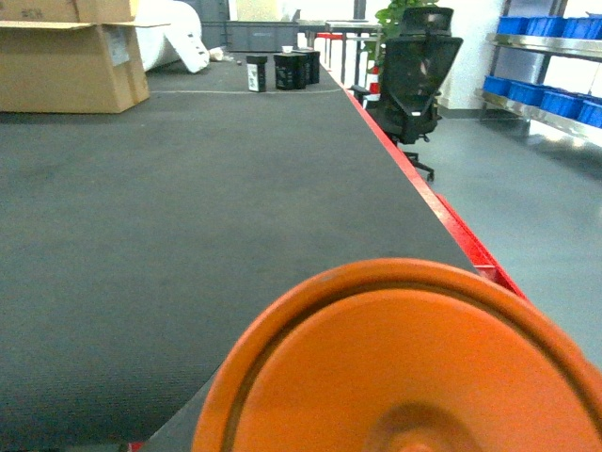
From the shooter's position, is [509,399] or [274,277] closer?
[509,399]

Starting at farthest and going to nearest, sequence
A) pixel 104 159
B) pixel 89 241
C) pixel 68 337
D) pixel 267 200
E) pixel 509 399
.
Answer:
pixel 104 159
pixel 267 200
pixel 89 241
pixel 68 337
pixel 509 399

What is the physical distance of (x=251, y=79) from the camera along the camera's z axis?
1486mm

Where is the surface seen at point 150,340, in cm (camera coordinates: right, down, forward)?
(-16.0, 10.8, 38.4)

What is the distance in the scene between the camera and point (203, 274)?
475mm

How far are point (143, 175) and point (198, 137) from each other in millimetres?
267

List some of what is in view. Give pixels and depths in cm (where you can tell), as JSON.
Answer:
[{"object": "orange cap", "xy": [404, 367], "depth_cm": 7.6}, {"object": "metal shelf", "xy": [550, 45]}, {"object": "black office chair", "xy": [415, 71]}]

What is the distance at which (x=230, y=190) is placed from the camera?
69.8 cm

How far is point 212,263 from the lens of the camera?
19.59 inches

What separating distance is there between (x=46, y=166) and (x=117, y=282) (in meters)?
0.50

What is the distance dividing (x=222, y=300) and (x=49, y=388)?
0.581 feet

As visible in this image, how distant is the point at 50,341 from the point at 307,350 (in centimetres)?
40.8

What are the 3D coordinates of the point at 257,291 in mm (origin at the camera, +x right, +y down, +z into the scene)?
(-60, 68, 449)

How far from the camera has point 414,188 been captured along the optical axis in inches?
28.36

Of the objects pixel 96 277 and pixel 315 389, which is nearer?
pixel 315 389

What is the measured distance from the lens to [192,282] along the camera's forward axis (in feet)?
1.51

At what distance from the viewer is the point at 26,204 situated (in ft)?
2.10

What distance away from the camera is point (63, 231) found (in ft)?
1.85
